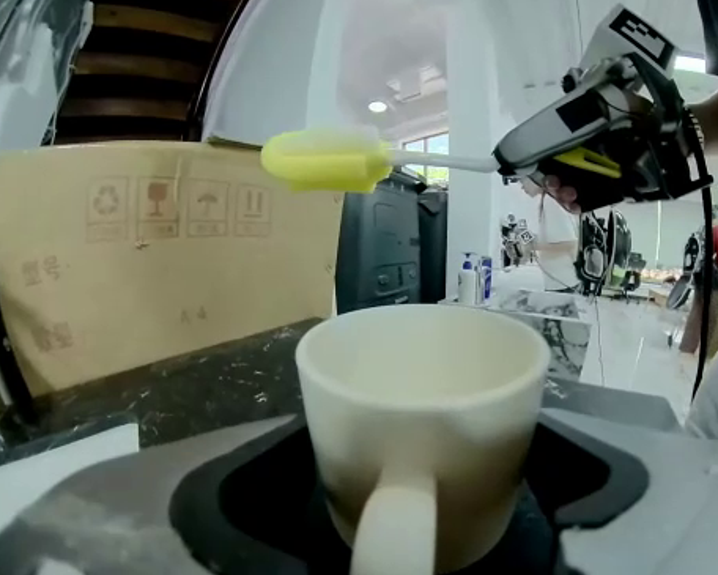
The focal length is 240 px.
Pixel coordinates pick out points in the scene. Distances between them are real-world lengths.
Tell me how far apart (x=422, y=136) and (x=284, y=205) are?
5322mm

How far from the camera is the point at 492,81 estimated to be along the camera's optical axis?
895 millimetres

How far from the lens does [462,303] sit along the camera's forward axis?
0.71 meters

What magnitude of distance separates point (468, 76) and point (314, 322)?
142.9 centimetres

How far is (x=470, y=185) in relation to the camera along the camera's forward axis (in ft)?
3.41

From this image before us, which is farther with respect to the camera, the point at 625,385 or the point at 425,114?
the point at 425,114

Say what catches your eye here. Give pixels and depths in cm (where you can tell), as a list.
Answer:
- cardboard sheet (140, 255)
- cup (424, 430): 4.9 cm

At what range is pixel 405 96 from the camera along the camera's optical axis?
3629mm

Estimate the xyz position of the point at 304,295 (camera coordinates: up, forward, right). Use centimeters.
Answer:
(-1.3, 41.8, -9.4)

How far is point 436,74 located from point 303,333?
4.66m

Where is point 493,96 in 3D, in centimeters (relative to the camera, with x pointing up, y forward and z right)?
(101.8, 92.0, 64.3)

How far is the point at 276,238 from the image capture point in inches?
13.92

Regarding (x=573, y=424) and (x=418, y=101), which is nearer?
(x=573, y=424)

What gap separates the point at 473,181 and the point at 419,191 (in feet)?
0.90

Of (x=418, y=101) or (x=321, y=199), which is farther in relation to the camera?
(x=418, y=101)

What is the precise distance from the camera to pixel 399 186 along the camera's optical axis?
3.296ft

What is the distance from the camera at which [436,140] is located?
434.8 cm

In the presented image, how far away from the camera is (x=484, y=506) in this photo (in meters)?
0.05
